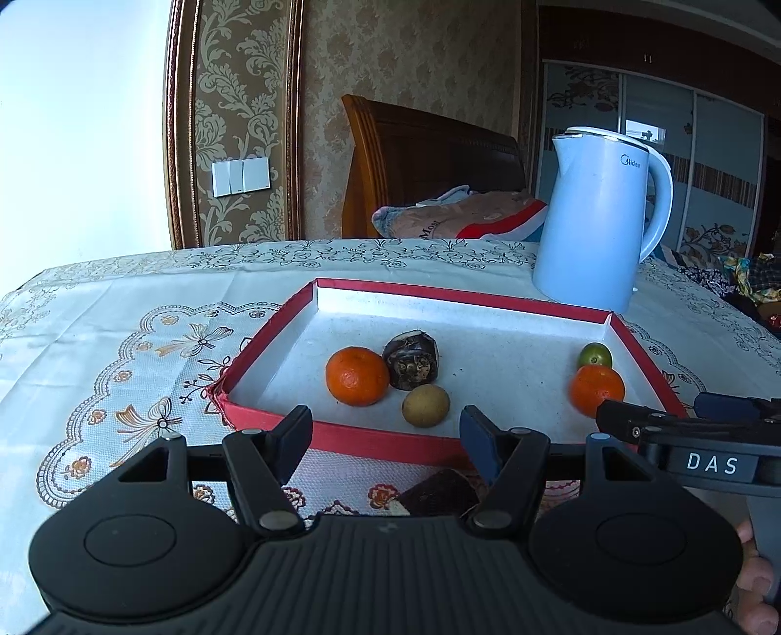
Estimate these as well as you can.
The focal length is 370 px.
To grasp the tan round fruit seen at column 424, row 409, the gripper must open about 2.8 cm.
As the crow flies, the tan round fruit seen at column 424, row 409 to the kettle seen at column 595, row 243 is 32.9 cm.
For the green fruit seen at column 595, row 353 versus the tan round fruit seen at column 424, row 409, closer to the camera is the tan round fruit.
